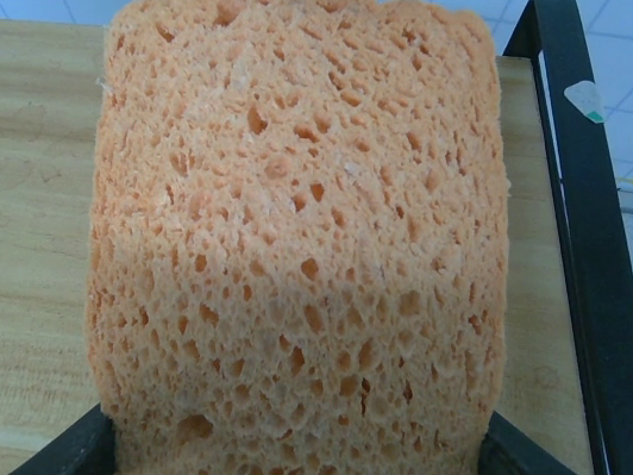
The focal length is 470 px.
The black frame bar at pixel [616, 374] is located 68 mm from the end effector's fingertips.
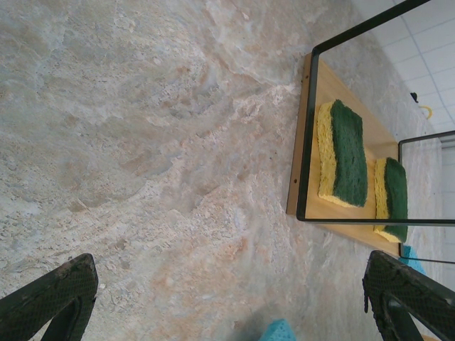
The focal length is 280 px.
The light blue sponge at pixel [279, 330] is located 172 mm from the end effector's fingertips.
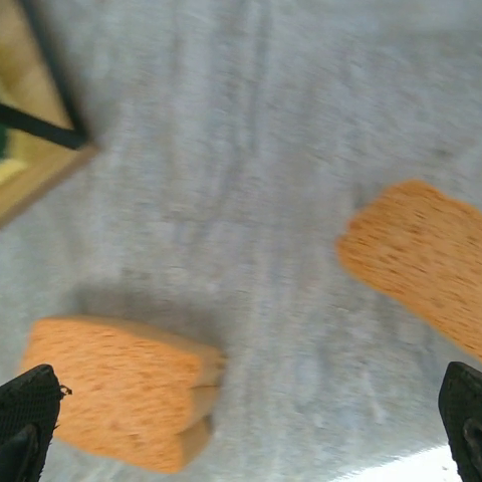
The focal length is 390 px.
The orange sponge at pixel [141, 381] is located 116 mm from the end effector's fingertips.
